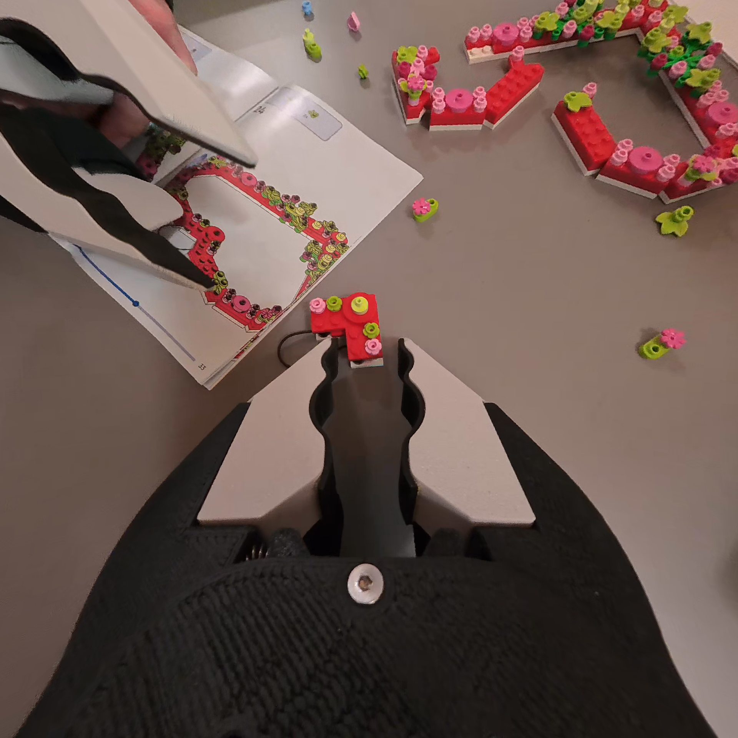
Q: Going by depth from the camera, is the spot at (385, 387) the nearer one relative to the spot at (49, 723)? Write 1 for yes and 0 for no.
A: 0
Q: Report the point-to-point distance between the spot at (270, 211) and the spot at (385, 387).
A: About 12.4 cm
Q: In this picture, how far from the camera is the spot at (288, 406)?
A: About 9.4 cm
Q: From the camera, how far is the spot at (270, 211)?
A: About 18.1 cm
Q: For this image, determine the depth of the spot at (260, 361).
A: About 15.7 cm
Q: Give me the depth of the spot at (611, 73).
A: About 20.0 cm
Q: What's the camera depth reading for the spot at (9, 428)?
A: About 15.3 cm
